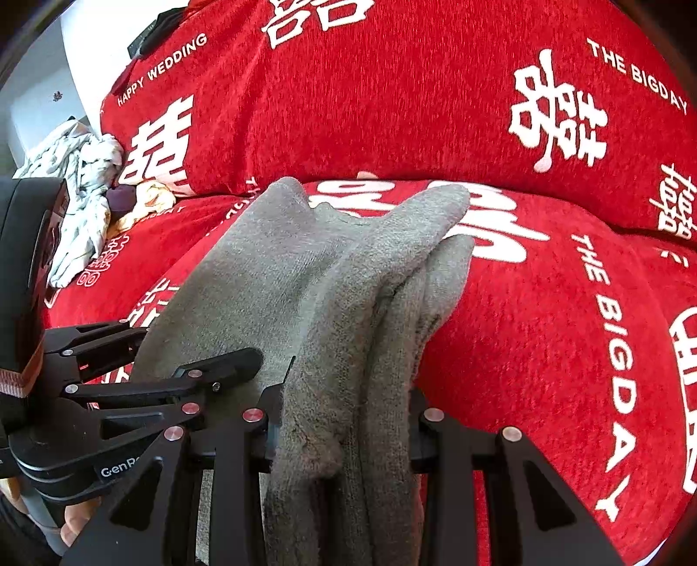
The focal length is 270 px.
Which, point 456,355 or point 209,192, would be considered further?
point 209,192

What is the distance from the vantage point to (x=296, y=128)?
391 millimetres

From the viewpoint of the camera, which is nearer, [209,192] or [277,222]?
[277,222]

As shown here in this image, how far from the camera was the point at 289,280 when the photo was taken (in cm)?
17.2

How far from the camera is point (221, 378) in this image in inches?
4.59

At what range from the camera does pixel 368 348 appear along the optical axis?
0.294 ft

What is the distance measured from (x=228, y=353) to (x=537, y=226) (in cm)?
36.5

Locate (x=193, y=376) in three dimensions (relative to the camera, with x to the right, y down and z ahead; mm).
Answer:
(-68, 36, 106)

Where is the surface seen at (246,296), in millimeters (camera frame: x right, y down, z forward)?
(-59, 0, 158)

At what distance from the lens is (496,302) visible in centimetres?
19.9

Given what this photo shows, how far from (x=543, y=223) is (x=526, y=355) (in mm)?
228

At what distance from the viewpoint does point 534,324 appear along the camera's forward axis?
0.176 m

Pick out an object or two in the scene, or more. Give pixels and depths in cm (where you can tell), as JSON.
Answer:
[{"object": "white wall", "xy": [83, 65]}, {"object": "red cover", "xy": [436, 109], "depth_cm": 30.0}]

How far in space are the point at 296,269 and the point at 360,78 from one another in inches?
13.55

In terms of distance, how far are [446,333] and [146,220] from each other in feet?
2.492

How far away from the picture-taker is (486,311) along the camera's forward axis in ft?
0.641

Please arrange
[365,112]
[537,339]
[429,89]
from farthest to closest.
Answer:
1. [365,112]
2. [429,89]
3. [537,339]

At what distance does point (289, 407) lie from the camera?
78 mm
